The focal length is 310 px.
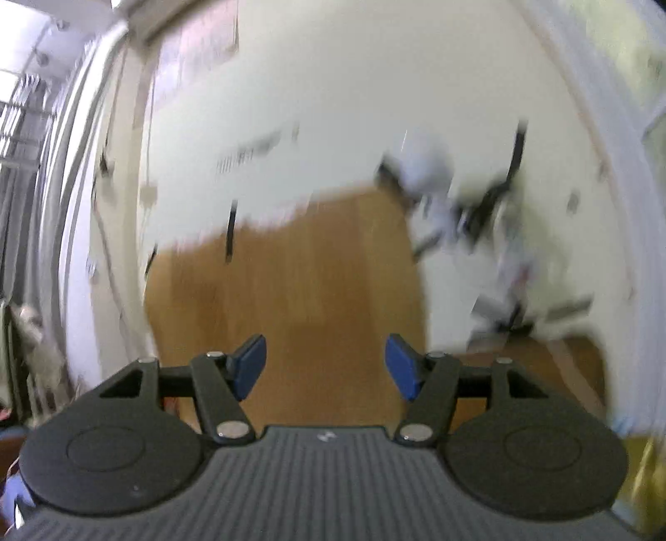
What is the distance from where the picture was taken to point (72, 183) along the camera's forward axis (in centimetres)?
86.6

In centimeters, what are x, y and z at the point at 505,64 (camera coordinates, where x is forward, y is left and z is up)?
(43.5, -35.8, 39.7)

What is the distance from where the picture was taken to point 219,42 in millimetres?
793

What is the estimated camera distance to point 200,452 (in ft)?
0.157

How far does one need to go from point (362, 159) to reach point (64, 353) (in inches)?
51.48

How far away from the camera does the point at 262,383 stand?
2.124 ft

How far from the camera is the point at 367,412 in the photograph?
54.1cm

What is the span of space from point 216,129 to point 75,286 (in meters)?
0.744

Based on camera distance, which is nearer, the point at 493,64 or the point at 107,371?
the point at 493,64

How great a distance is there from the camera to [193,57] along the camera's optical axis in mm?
847

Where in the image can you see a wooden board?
(287, 299)

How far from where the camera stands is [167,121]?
865 mm

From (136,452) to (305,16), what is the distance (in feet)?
3.096

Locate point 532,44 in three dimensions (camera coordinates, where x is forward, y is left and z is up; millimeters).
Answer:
(402, -428, 456)

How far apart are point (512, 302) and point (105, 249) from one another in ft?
3.586

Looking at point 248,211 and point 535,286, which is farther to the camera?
point 248,211

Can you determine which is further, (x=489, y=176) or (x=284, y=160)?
(x=284, y=160)

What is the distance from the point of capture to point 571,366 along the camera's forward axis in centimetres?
35.2
